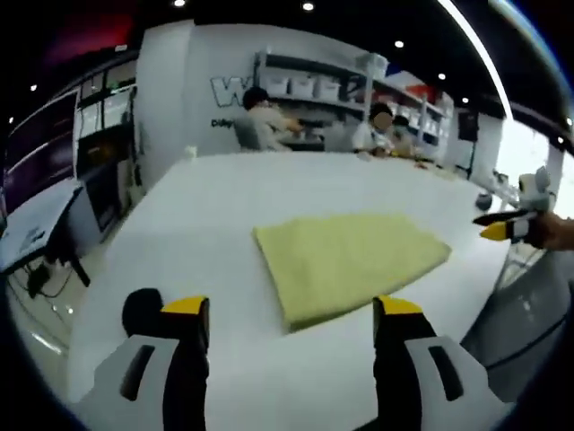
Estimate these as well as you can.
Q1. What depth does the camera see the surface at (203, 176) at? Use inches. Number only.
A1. 26.1

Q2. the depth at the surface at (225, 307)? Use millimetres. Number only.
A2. 212

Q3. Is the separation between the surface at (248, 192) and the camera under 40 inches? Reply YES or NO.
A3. YES

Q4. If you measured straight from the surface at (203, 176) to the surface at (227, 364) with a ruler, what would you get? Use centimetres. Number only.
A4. 65.7

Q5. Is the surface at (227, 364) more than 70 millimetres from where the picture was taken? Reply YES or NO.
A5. YES

